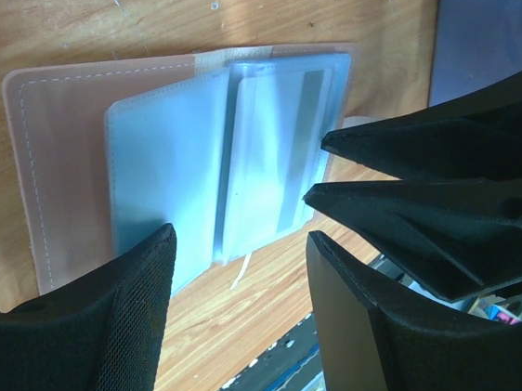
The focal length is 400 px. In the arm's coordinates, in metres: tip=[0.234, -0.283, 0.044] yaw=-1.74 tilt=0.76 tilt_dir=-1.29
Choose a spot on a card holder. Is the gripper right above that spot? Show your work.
Card holder: pixel (215, 156)
Spot straight below the gripper: (202, 202)
Offset right in the image ~ 0.008 m
Offset up in the image ~ 0.018 m
Image right, in the arm's axes = (cos(yaw), sin(yaw)) = (cos(-1.74), sin(-1.74)) = (-0.168, -0.986)
Image up, in the arm's axes = (-sin(yaw), cos(yaw)) = (0.986, -0.168)
Move = offset right * image right + offset up * image up = 0.008 * (-0.168, -0.986) + 0.018 * (0.986, -0.168) = (0.016, -0.011) m
New position = tip + move = (0.234, -0.283) + (0.016, -0.011) = (0.250, -0.294) m
Distance to move = sqrt(0.016**2 + (-0.011)**2) = 0.019 m
Lined up (within 0.02 m)? 0.019 < 0.02, so yes
